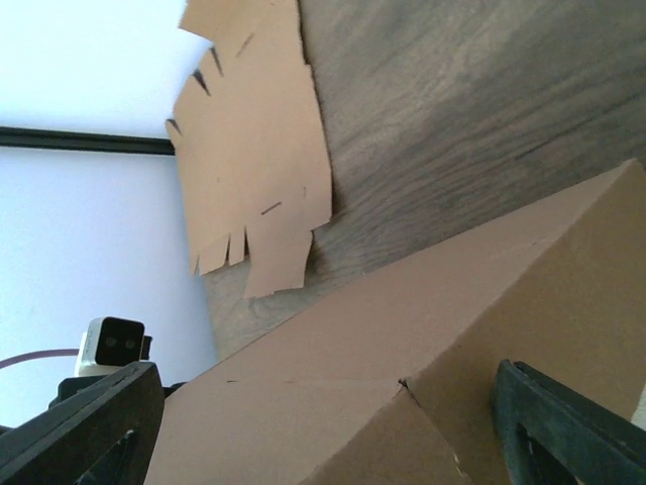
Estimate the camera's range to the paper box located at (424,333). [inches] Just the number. 4.5
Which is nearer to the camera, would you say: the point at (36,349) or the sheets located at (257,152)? sheets located at (257,152)
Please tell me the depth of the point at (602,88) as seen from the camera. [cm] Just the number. 22.7
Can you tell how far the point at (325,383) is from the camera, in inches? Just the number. 4.8
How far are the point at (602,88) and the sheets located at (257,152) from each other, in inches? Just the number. 17.2
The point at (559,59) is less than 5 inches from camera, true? No
